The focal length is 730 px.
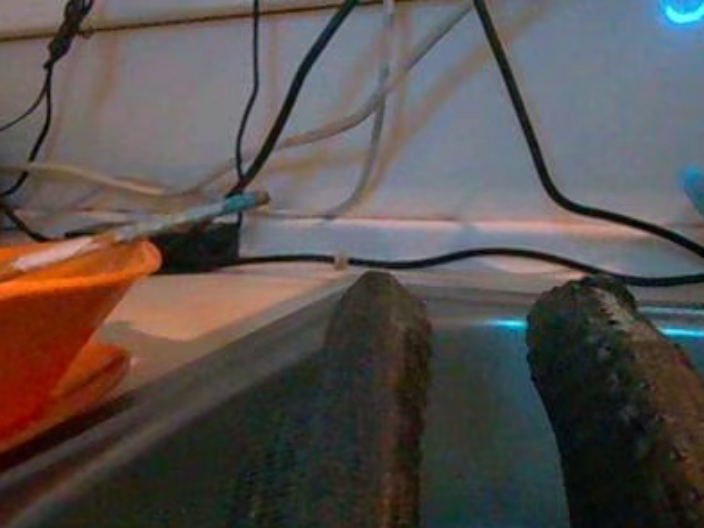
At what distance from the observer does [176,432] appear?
1.028 ft

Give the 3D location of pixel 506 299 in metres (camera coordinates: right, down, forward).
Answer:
(0.095, 0.022, 0.439)

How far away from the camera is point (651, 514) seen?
61 mm

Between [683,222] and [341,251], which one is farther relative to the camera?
[341,251]

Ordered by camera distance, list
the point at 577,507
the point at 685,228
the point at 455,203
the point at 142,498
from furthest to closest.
the point at 455,203 > the point at 685,228 > the point at 142,498 > the point at 577,507

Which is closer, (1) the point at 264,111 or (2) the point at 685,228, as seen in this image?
(2) the point at 685,228

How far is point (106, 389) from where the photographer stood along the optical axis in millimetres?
312

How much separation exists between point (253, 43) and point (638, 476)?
534 millimetres

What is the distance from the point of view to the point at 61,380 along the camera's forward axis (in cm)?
29.4

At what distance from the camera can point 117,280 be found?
25.3 cm

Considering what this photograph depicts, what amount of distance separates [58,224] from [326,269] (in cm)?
28.8

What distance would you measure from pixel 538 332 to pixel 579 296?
0.010 meters

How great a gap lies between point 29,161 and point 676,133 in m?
0.569

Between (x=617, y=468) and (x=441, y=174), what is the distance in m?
0.466

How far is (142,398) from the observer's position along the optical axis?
32.2cm

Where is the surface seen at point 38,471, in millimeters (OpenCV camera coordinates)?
(-109, 73, 263)

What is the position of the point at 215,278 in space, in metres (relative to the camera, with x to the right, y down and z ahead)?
(-0.103, 0.011, 0.563)

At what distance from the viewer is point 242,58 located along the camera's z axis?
56.5 cm

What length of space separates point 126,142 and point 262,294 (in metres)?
0.227

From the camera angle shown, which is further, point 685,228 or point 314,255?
point 314,255

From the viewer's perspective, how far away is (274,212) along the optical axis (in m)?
0.598

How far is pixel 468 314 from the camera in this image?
1.406 ft

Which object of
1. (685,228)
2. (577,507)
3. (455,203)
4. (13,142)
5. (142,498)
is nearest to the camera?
(577,507)
